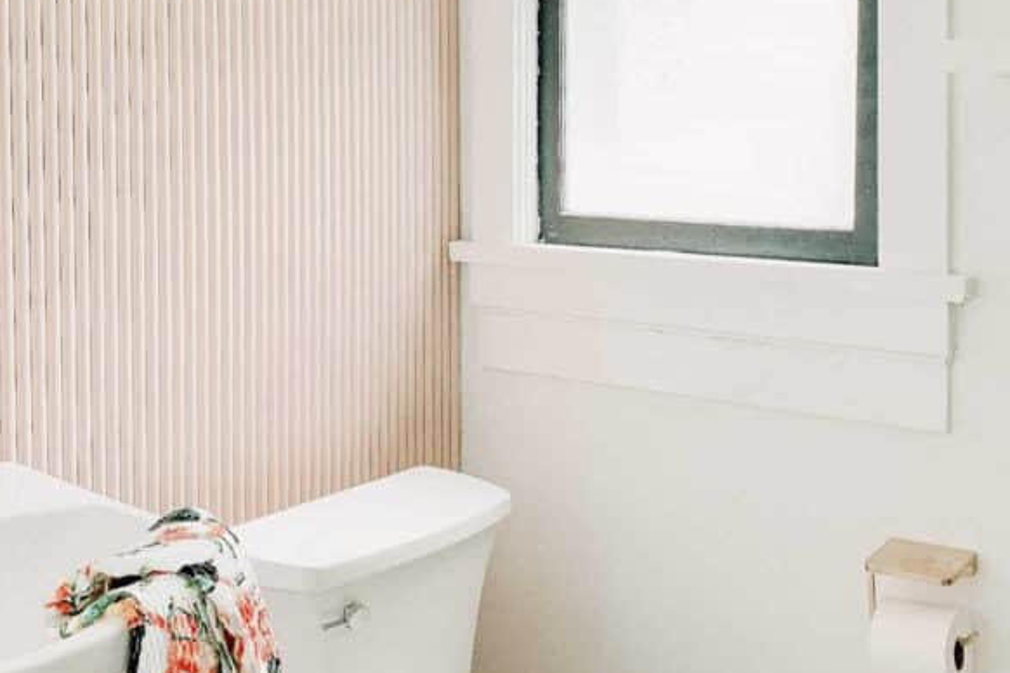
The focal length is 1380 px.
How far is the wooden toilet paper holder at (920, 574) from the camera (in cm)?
185.3
